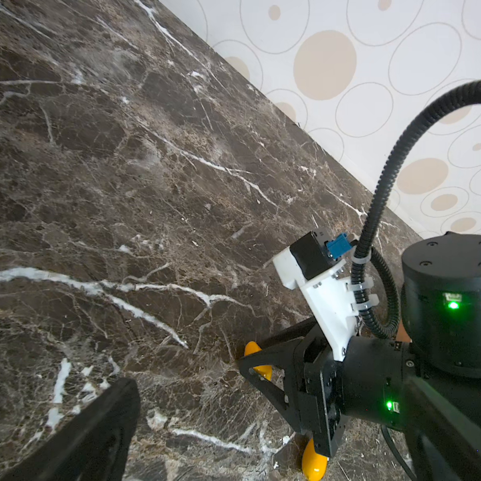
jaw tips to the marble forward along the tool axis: 0.188 m
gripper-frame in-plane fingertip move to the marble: left 0.151 m and up 0.018 m
